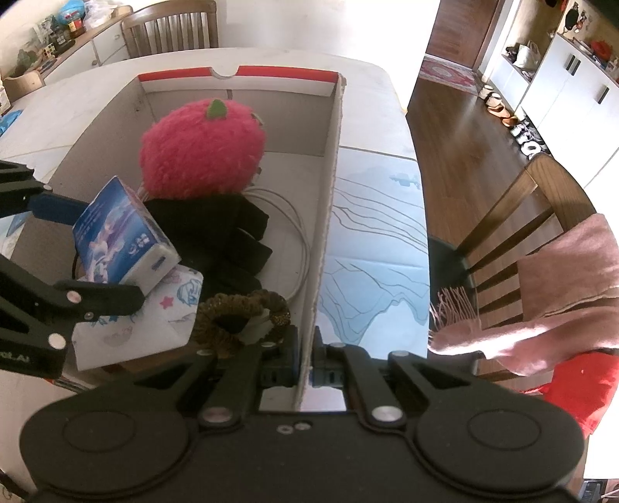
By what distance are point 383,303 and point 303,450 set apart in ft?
0.69

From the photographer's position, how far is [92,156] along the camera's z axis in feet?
0.58

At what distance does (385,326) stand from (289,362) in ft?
0.52

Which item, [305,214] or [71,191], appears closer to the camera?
[71,191]

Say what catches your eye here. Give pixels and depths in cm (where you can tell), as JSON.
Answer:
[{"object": "pack", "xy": [119, 228], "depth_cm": 12.4}, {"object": "white cable", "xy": [300, 231]}, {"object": "pale blue mat", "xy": [379, 240], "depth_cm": 27.3}, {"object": "white patterned pouch", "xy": [135, 325], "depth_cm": 13.2}, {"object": "brown scrunchie", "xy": [240, 309], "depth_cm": 15.5}]

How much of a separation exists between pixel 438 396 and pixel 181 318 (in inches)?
4.89

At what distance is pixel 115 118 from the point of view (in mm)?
189

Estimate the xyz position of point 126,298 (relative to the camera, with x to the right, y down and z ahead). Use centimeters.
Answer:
(-9.0, 1.3, 11.8)

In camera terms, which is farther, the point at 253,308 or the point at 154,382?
the point at 253,308

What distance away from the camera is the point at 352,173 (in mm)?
308

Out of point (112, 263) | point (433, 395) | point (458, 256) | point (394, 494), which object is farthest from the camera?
point (458, 256)

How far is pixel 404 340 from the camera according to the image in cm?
23.2

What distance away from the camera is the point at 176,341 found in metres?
0.13

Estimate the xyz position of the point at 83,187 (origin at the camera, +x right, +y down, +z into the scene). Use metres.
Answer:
(-0.191, -0.070, 0.176)

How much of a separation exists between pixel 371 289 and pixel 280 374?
0.17 metres

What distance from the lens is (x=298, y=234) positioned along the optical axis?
0.26 metres

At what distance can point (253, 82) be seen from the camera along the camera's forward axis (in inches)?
8.55

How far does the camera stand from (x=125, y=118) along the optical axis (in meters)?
0.20
